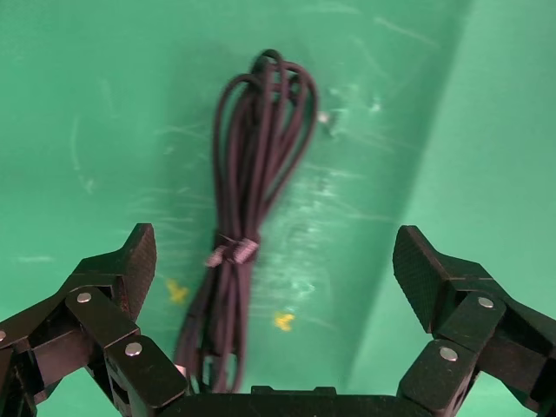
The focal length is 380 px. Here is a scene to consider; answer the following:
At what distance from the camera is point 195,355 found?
22.1 cm

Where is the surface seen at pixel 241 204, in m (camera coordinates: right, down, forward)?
(-0.020, -0.002, 0.204)

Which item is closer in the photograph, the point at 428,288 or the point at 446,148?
the point at 428,288

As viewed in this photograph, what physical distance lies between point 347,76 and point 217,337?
0.161m

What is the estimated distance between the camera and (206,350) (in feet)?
0.716

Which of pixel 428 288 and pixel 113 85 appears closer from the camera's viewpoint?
pixel 428 288

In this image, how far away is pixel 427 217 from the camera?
220 millimetres

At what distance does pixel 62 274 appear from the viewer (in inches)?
8.43

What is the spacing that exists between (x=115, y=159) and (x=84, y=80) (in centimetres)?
4.4

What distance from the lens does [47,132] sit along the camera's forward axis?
0.200m

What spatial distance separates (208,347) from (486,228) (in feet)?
0.569

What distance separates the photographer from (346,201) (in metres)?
0.216

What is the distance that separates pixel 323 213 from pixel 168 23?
131mm

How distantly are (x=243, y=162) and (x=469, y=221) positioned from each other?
133 mm

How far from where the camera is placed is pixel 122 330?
9.0 cm

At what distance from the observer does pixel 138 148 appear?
204 millimetres

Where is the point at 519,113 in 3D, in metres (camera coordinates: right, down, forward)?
(0.130, -0.051, 0.212)

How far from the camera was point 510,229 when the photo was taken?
0.224m

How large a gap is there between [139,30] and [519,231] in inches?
9.38

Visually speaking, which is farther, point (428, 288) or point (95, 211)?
point (95, 211)

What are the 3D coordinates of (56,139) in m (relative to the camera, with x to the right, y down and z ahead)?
(-0.122, -0.038, 0.201)
